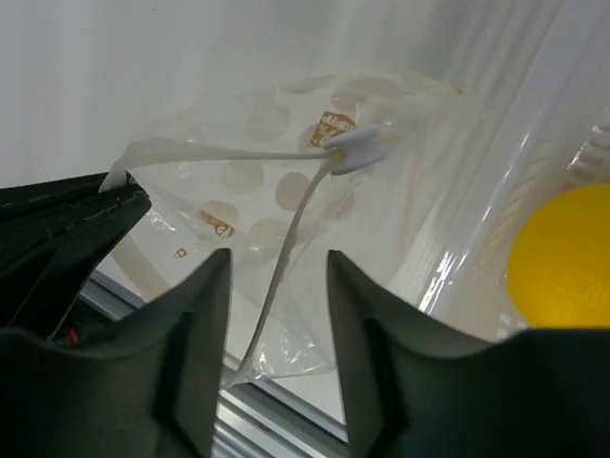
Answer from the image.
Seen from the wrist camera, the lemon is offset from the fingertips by 13.8 centimeters to the right.
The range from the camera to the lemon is 20.0 centimeters.
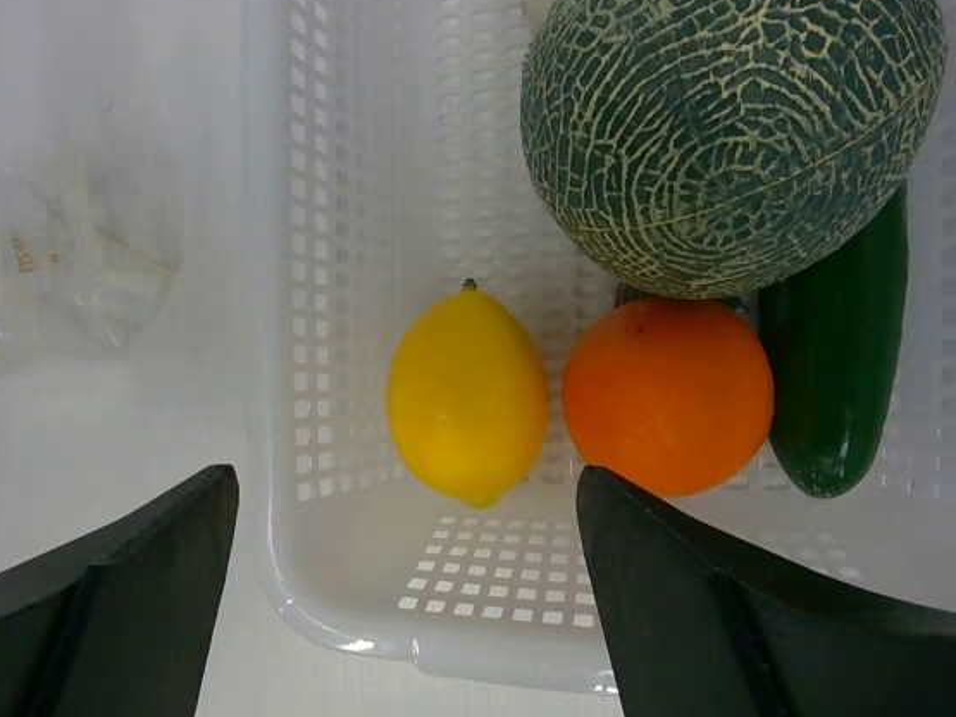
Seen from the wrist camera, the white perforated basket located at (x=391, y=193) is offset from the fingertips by 0.7 centimeters to the left.
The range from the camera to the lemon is 26.3 centimeters.
